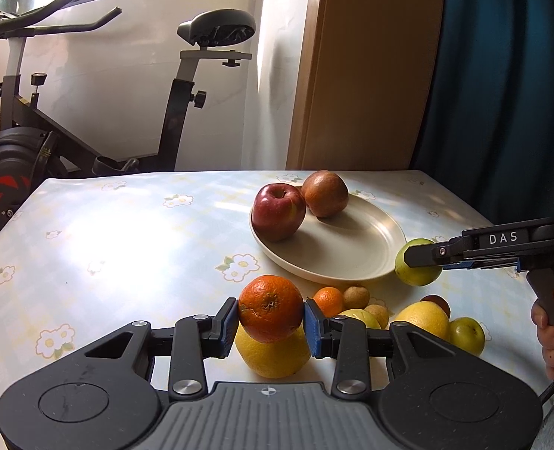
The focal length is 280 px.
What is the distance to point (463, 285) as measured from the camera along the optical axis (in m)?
0.331

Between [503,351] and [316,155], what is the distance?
0.492m

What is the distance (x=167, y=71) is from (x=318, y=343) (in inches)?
42.15

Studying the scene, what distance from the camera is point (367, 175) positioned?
0.598m

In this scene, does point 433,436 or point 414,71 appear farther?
point 414,71

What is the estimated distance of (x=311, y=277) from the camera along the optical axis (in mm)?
275

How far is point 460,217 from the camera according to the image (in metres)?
0.516

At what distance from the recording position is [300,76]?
0.512 meters

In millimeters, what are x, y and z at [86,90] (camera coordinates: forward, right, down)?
(804, -712, -524)

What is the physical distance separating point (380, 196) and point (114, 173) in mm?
591

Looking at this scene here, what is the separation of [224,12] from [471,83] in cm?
60.6

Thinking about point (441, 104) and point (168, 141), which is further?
point (168, 141)

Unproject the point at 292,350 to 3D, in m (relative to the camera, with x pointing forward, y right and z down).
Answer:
(0.172, 0.010, 0.082)

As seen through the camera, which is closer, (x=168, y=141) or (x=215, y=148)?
(x=168, y=141)

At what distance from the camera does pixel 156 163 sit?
2.606ft

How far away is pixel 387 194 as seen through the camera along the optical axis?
20.75 inches

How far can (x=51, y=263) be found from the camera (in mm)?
280

